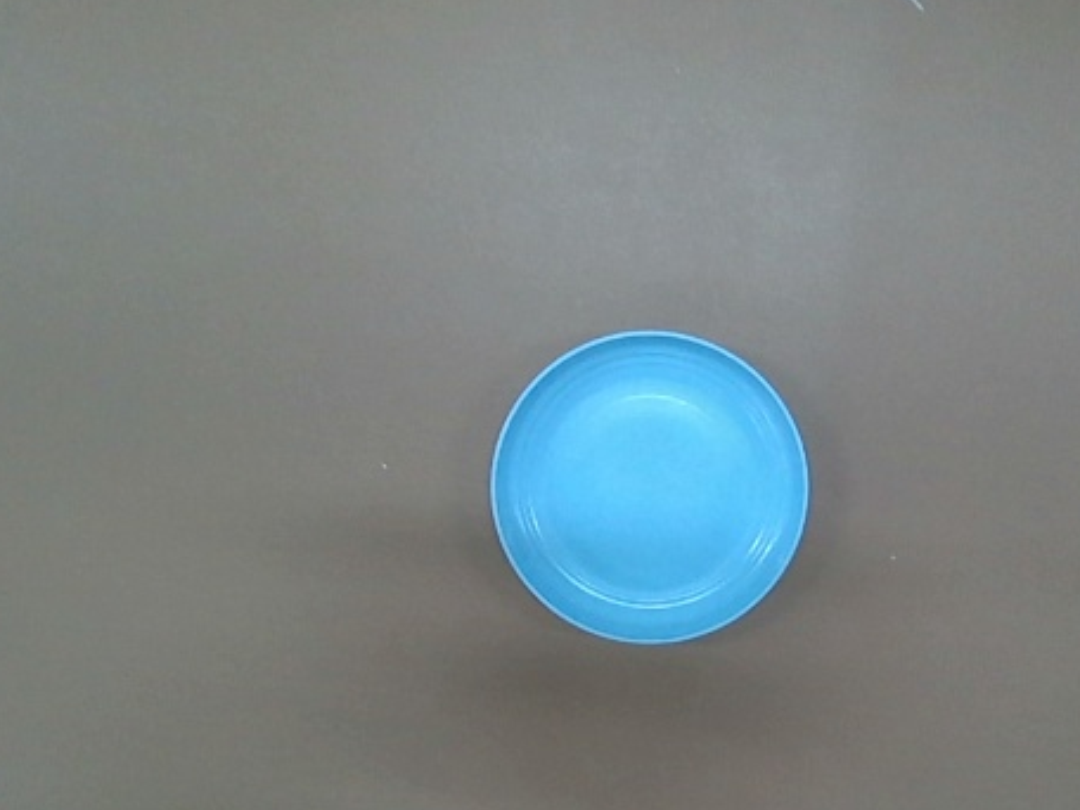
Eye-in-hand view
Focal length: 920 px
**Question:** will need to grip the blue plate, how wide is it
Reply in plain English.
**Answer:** The physical width of the blue plate comes out to 194mm.

